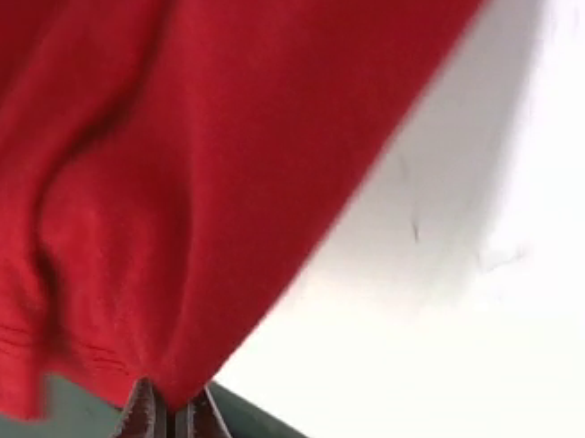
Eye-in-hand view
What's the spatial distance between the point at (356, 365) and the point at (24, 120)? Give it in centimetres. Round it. 12
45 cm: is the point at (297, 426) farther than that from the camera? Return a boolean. False
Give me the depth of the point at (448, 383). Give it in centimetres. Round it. 20
